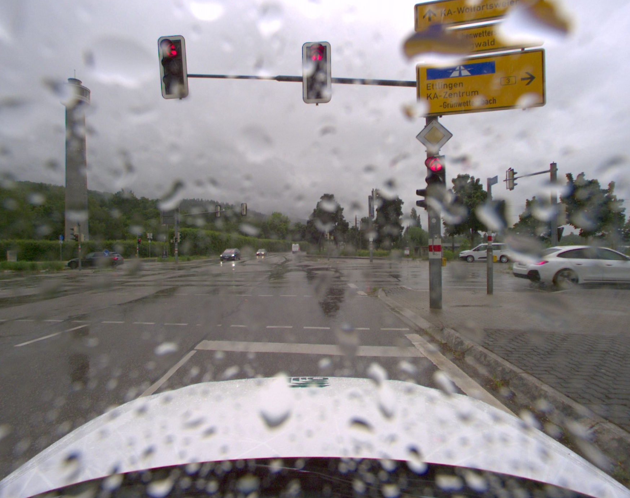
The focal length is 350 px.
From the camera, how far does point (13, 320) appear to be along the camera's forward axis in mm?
7139

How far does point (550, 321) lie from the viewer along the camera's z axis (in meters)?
6.84

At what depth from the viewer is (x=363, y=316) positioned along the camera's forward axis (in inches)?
292

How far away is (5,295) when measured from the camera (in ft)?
38.3

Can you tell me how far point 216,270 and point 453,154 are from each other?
17.4 metres

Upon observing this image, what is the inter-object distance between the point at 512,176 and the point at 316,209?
43680mm

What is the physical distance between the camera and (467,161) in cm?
822

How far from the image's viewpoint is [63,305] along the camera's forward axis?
354 inches

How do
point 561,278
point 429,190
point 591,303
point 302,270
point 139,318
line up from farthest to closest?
point 302,270 → point 561,278 → point 591,303 → point 429,190 → point 139,318

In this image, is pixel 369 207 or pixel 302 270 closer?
pixel 302 270

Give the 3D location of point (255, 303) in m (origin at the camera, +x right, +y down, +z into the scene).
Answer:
(-1.56, 1.38, 8.99)

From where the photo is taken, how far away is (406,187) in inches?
336

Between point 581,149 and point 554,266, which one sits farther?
point 554,266

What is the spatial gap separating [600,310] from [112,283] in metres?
27.9

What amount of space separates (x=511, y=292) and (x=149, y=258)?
48.6m

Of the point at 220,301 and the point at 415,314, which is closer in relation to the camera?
the point at 415,314

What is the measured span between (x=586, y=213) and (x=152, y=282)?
1596 inches

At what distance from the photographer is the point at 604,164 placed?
318 inches

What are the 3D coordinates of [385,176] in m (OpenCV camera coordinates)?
(1.68, -1.73, 8.60)

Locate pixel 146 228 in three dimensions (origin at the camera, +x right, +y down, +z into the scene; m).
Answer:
(-38.14, -4.64, 76.82)

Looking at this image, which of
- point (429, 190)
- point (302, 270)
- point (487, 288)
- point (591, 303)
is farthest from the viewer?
point (302, 270)

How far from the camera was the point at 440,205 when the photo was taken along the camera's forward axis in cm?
798

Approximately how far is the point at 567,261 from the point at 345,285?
7.47 metres
